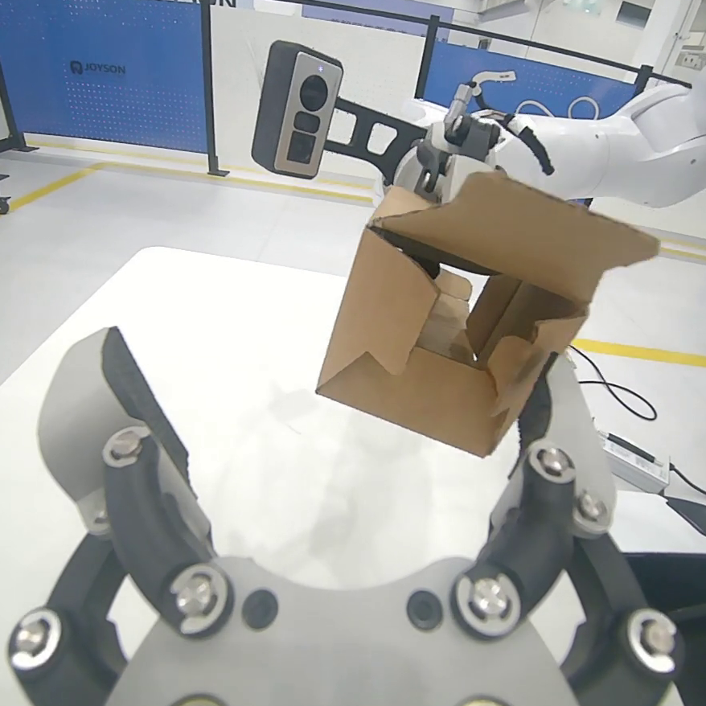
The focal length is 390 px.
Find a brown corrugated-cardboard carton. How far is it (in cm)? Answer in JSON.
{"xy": [559, 260], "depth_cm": 9.4}
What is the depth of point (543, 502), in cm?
7.3
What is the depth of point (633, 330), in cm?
196.1
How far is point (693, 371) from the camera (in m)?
1.723
